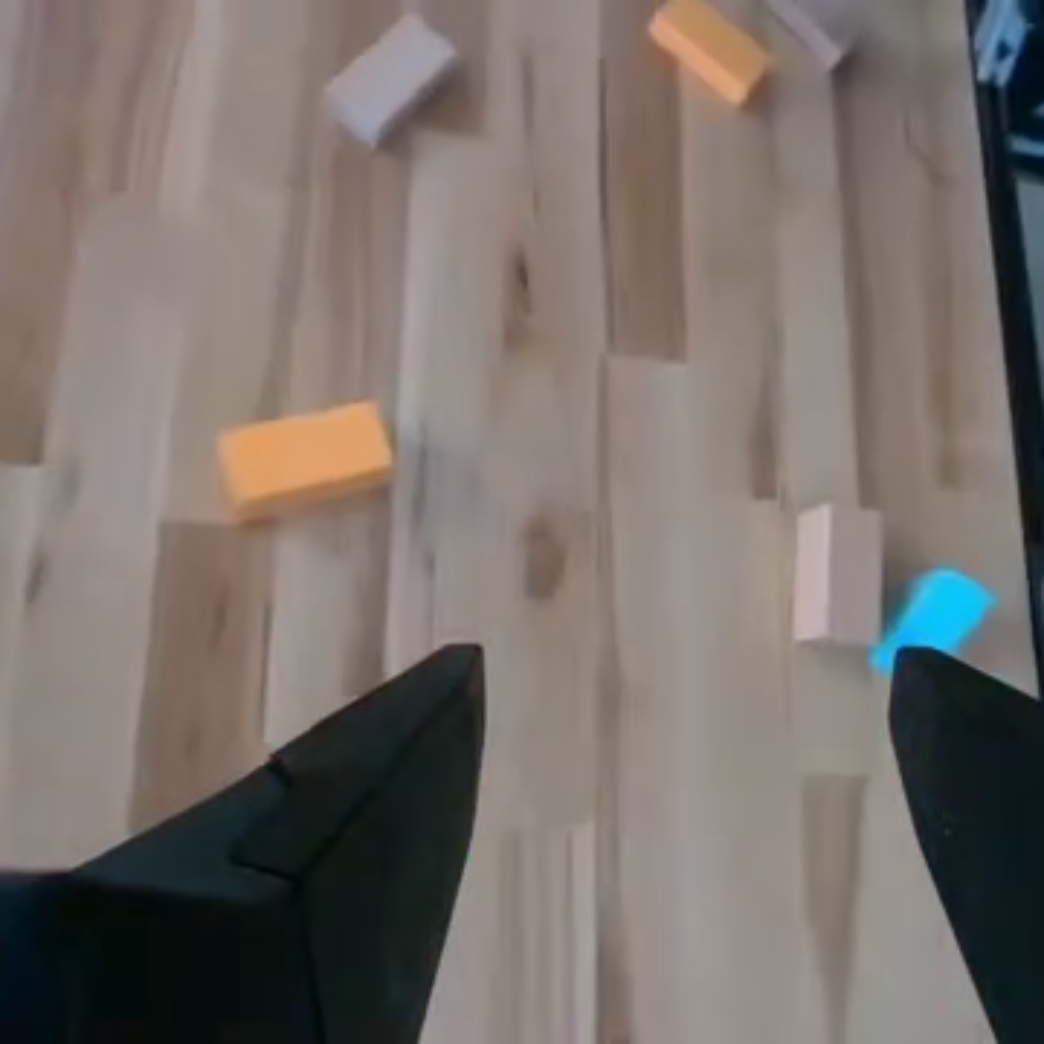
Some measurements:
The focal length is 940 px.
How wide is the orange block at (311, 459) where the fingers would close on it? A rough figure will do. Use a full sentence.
The span of the orange block at (311, 459) from edge to edge is 3 cm.
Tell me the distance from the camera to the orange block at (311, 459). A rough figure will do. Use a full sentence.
The orange block at (311, 459) is at a depth of 36 cm.
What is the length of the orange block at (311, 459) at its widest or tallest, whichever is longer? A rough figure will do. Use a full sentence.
Measured along its longest side, the orange block at (311, 459) is about 6 cm.
